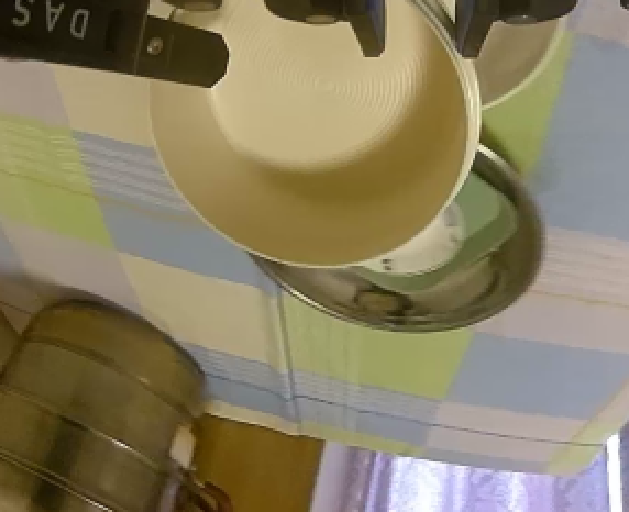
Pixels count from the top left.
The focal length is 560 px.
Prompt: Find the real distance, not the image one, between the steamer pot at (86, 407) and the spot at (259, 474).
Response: 29.8 centimetres.

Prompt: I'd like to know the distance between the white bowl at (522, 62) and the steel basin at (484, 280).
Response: 20.4 centimetres.

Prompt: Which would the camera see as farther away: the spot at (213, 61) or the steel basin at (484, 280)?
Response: The steel basin at (484, 280).

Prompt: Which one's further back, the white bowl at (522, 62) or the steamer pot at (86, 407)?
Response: The steamer pot.

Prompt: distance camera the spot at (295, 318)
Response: 54.7 centimetres.

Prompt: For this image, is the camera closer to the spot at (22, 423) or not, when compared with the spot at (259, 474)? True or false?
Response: True.

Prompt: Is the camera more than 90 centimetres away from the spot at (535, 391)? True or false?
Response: False.

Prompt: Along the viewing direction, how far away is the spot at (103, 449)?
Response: 54.3 centimetres.

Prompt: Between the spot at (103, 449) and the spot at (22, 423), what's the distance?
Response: 9.4 centimetres.

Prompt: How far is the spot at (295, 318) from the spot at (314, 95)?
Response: 35.9 centimetres.

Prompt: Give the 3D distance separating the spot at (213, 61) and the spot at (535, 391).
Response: 50.7 centimetres.

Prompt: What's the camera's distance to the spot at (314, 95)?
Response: 21.0 centimetres.

